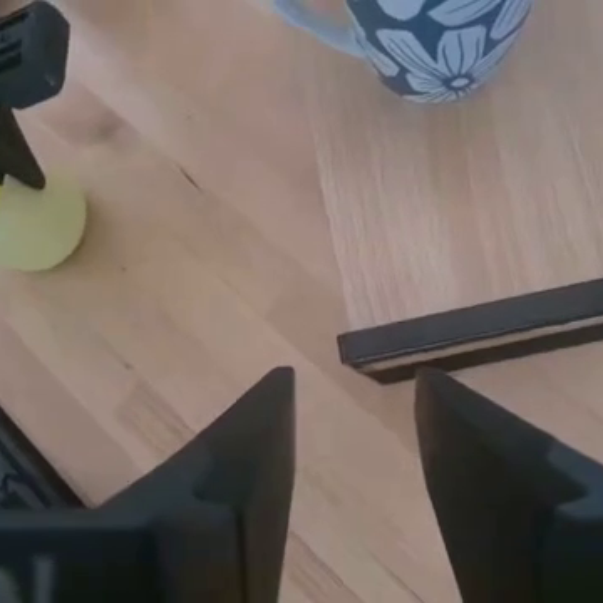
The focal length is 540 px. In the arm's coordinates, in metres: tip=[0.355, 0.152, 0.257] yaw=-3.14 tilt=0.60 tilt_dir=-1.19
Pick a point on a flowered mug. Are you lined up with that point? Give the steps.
Flowered mug: pixel (434, 42)
Spot straight below the gripper: (431, 404)
Gap right in the image ~ 0.015 m
Gap up in the image ~ 0.126 m
Image right, in the arm's axes = (cos(yaw), sin(yaw)) = (cos(-3.14), sin(-3.14)) = (-1.000, -0.002)
Image up, in the arm's axes = (-sin(yaw), cos(yaw)) = (0.002, -1.000)
Move = gap right * image right + gap up * image up = 0.015 * (-1.000, -0.002) + 0.126 * (0.002, -1.000) = (-0.015, -0.126) m
Goal = tip + move = (0.355, 0.152) + (-0.015, -0.126) = (0.340, 0.026) m
Length of the move = sqrt((-0.015)**2 + (-0.126)**2) = 0.127 m
Lined up (within 0.02 m)? 0.127 >= 0.02, so no
